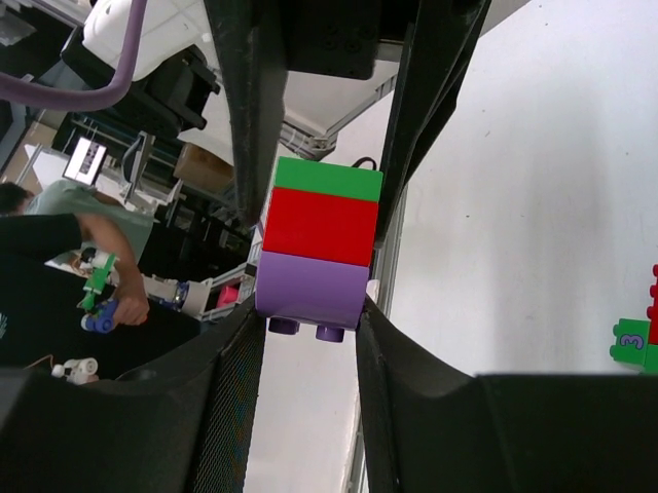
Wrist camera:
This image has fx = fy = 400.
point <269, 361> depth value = 0.80 m
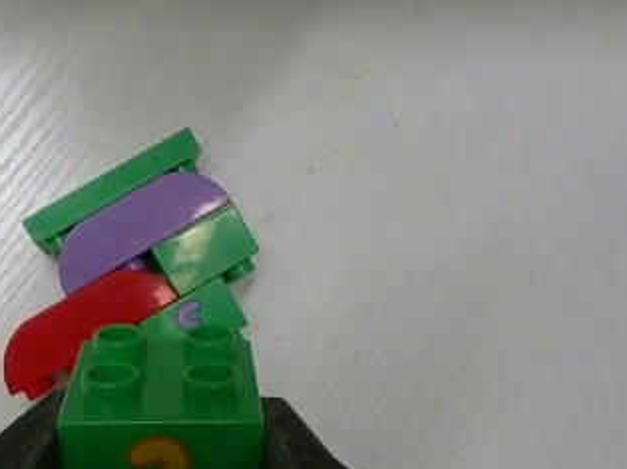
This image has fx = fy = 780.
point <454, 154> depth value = 0.32 m
